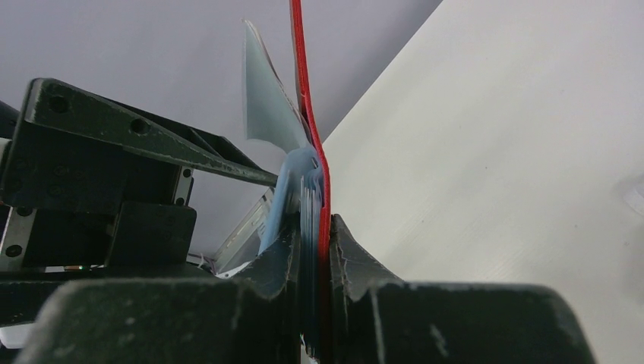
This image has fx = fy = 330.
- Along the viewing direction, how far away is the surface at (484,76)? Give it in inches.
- 19.8 in.
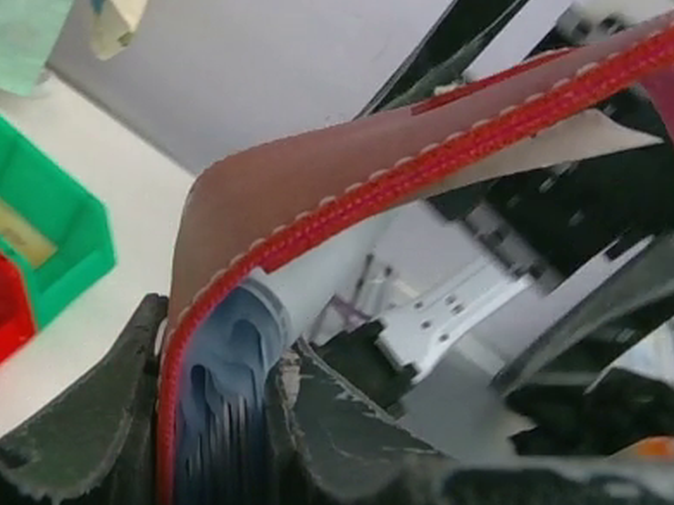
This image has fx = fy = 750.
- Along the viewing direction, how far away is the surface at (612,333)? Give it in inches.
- 10.3 in.
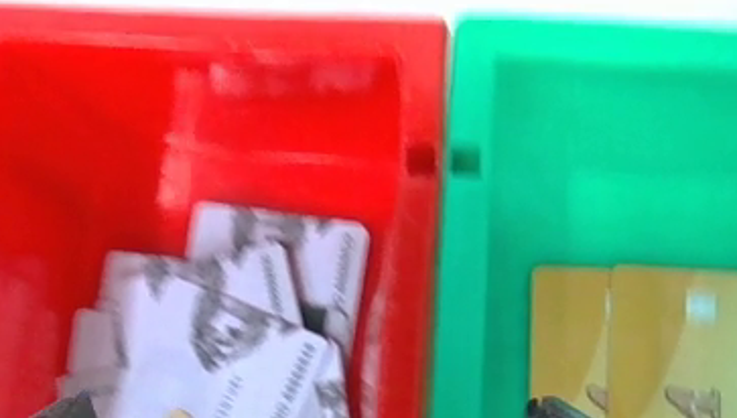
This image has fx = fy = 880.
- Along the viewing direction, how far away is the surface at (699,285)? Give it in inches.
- 10.4 in.
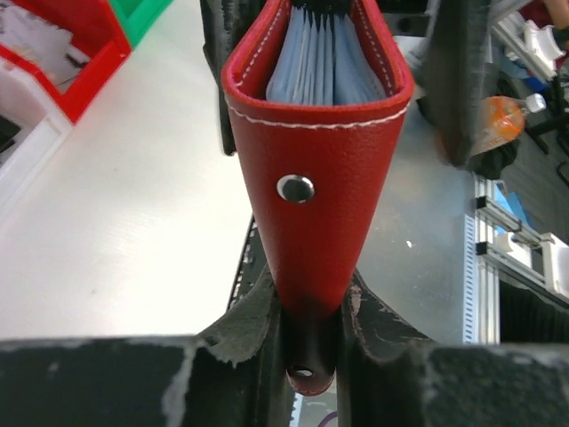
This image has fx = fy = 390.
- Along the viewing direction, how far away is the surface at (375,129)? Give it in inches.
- 2.4 in.
